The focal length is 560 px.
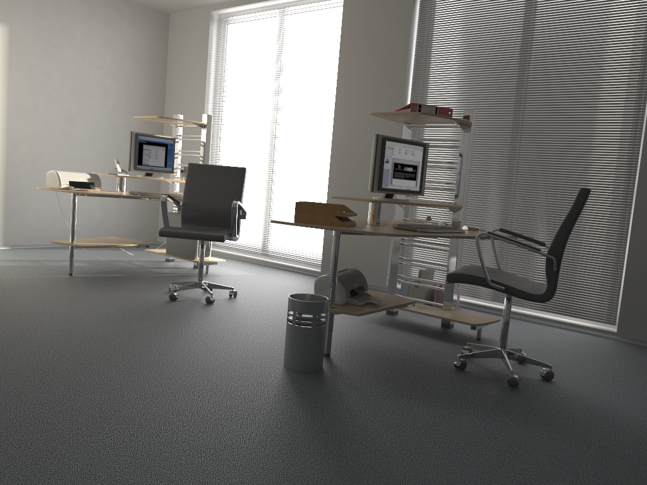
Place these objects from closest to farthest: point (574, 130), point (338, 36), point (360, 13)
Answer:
1. point (574, 130)
2. point (360, 13)
3. point (338, 36)

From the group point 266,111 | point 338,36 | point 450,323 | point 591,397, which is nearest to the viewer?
point 591,397

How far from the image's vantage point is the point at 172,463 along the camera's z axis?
1845 millimetres

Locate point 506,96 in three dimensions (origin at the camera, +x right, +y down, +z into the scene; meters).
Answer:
(1.52, -1.21, 4.67)

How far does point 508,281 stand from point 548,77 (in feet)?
7.37

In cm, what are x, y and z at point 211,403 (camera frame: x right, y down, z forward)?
(-47, 68, 236)

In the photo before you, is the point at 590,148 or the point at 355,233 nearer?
the point at 355,233

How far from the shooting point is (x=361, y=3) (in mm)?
5440

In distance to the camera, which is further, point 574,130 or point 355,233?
point 574,130

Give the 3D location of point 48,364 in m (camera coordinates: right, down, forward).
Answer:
(-1.30, 0.58, 2.66)

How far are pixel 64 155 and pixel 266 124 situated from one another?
2.34 m

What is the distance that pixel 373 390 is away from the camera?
8.76 ft

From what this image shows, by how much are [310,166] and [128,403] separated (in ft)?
13.2

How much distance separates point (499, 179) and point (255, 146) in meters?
3.03

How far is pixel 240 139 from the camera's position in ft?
22.2

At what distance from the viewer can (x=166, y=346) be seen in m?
3.08

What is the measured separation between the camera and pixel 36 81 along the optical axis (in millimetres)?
6053

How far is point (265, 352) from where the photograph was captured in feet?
10.3

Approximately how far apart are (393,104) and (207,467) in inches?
162

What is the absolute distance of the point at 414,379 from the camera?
2.87 m

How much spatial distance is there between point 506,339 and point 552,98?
7.49 feet

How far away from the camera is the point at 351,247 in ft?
18.4

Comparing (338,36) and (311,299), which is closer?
(311,299)
